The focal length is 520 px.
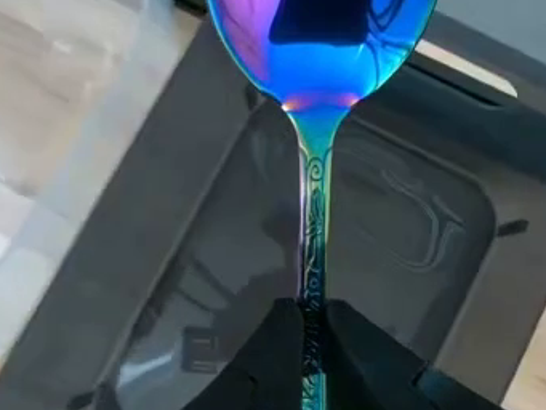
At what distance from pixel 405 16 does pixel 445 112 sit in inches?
5.91

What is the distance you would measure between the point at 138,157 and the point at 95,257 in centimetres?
4.8

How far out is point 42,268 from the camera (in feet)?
0.74

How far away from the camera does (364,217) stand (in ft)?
0.74

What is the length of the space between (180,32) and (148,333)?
0.14 meters

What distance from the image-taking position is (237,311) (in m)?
0.22

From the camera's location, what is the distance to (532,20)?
242 mm

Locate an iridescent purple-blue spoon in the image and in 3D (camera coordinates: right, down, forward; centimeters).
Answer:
[321,4], at (0.8, -3.4, 9.0)

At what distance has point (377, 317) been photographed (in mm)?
218

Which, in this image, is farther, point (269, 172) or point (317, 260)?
point (269, 172)

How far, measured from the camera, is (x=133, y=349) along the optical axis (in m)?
0.22

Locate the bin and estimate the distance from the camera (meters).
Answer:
(404, 260), 0.223 meters

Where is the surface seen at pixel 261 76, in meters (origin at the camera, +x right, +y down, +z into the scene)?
(-0.002, -0.023, 0.096)

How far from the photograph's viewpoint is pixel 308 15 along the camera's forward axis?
9.1 cm

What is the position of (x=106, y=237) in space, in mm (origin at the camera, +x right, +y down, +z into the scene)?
(-73, 15, 228)

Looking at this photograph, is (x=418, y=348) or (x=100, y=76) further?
(x=100, y=76)

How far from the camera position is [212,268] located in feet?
0.74

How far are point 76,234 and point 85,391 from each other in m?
0.07

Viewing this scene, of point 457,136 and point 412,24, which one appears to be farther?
point 457,136
